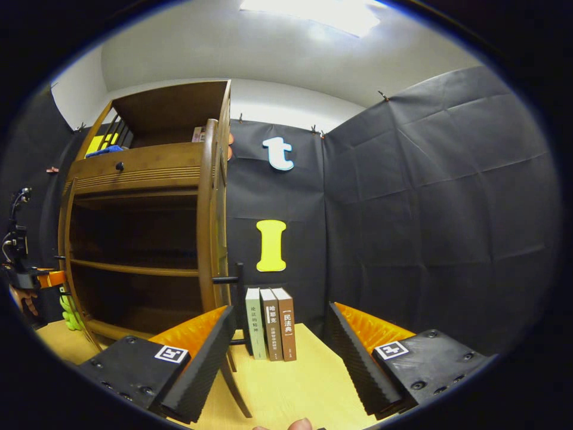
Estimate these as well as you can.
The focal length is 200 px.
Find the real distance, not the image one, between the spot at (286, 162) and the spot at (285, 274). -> Approximately 78.9 centimetres.
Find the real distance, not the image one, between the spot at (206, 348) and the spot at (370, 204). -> Approximately 97.1 centimetres.
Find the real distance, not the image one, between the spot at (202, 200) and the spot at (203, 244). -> Approximately 4.5 centimetres.
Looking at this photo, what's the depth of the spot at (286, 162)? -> Approximately 118.9 centimetres.
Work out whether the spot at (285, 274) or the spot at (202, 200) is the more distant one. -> The spot at (285, 274).
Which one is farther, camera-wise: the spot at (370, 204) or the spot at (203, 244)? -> The spot at (370, 204).
